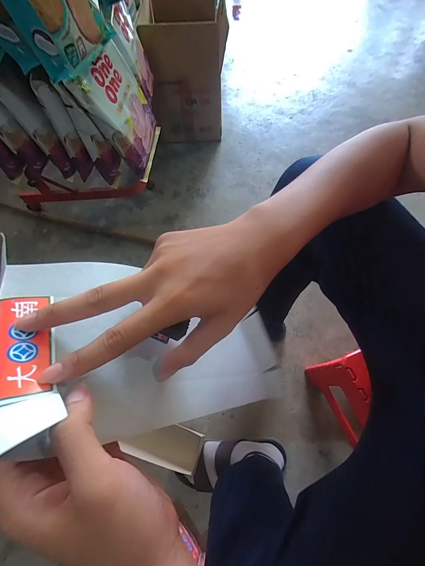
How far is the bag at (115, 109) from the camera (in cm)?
65.3
